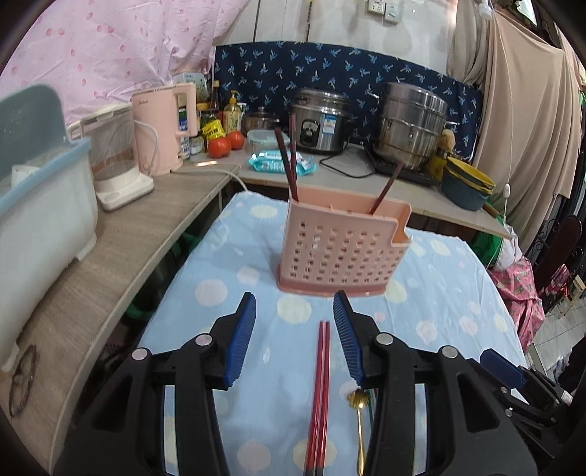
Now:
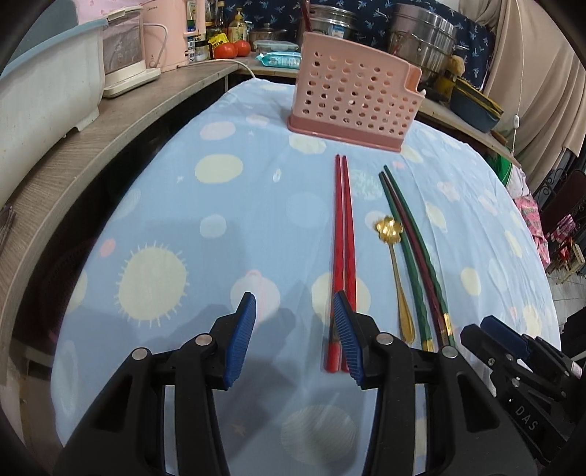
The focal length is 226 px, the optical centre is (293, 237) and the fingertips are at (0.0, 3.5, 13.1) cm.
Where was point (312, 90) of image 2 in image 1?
[299, 257]
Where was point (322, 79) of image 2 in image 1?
[308, 248]
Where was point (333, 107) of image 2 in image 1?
[319, 271]
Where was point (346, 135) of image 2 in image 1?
[332, 290]
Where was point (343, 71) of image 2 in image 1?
[329, 240]
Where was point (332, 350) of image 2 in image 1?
out of view
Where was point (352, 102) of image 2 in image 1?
[338, 265]
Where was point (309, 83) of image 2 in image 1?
[295, 251]
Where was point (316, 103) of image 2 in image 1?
[303, 268]
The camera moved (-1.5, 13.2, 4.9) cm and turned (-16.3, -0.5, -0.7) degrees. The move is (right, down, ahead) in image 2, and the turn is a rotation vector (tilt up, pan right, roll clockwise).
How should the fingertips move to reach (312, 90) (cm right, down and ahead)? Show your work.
Same point in image 1: (299, 257)
Lens distortion: too large to triangulate
Depth by eye ~ 24.5 cm
Right of the camera ~ 2.5 cm
Down from the camera ~ -18.9 cm
Offset = (right, down, depth) - fingertips = (2.5, -18.9, 24.5) - (0.0, 3.5, 13.1) = (2.5, -22.4, 11.4) cm
Is that point where the fingertips would close? no
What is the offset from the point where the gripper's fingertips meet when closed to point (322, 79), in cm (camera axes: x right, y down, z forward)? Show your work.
Same point in image 1: (308, 248)
Lens distortion: too large to triangulate
Depth by eye ~ 23.1 cm
Right of the camera ~ 3.6 cm
Down from the camera ~ -19.9 cm
Offset = (right, down, depth) - fingertips = (3.6, -19.9, 23.1) - (0.0, 3.5, 13.1) = (3.6, -23.4, 10.0) cm
Is that point where the fingertips would close? no
